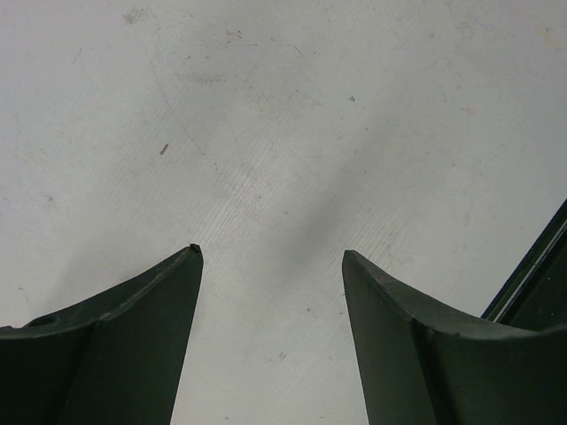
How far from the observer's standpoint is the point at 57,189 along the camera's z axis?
33.7 cm

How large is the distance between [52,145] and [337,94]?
0.279 m

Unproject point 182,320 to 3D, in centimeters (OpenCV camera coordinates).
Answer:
(-3.6, 3.7, 12.4)

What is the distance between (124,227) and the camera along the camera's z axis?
13.28 inches

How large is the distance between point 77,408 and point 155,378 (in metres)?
0.034

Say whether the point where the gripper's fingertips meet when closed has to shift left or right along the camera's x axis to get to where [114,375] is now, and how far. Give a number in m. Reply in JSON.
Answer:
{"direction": "left", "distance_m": 0.032}

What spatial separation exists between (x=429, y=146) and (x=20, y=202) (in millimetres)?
399

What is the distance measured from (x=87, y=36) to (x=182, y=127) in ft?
0.415

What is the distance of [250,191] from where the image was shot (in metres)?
0.332

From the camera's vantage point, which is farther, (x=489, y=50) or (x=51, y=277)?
(x=51, y=277)

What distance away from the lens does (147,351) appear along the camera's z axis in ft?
0.307

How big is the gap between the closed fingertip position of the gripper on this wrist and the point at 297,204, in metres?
0.186

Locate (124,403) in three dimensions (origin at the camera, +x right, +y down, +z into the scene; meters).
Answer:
(-0.037, 0.044, 0.081)

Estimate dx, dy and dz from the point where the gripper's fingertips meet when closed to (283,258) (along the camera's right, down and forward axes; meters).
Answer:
(0.007, 0.024, 0.186)

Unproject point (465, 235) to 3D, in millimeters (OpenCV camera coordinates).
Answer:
(175, 19, 330)

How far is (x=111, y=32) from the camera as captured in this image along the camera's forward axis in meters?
0.327

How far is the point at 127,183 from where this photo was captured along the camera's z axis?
1.098 ft

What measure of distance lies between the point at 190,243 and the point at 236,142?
106 mm

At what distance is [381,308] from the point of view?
9.0cm

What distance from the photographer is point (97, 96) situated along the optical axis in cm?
33.1

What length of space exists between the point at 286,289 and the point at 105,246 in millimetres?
181

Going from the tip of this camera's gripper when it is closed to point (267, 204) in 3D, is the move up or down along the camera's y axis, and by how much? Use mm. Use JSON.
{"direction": "up", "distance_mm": 29}

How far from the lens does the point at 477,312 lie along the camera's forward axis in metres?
0.334
